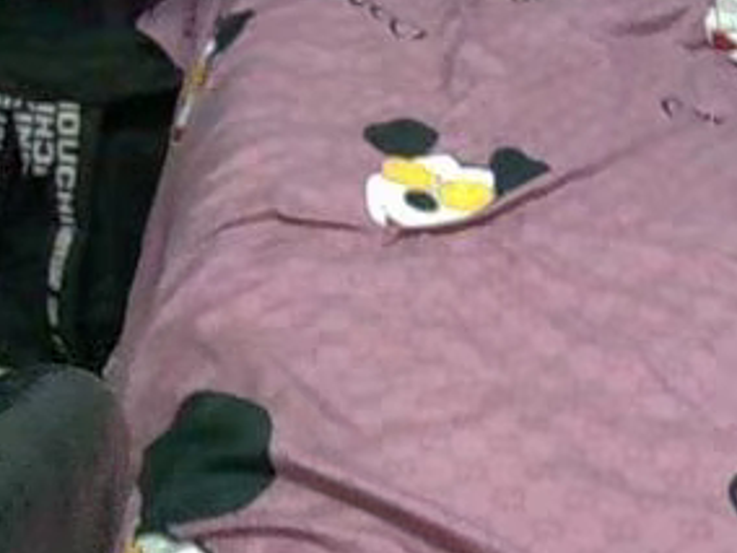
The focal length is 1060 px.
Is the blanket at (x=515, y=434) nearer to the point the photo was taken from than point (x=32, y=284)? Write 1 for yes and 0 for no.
1

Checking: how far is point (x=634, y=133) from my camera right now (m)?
It's roughly 0.795 m from the lens.

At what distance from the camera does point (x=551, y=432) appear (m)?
Somewhere near 0.545 m.

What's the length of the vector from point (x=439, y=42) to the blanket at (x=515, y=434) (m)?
About 0.445 m apart.

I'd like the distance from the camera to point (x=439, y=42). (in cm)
Maybe 89.2 cm.

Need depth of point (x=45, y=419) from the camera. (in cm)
I'd estimate 8.5 cm.

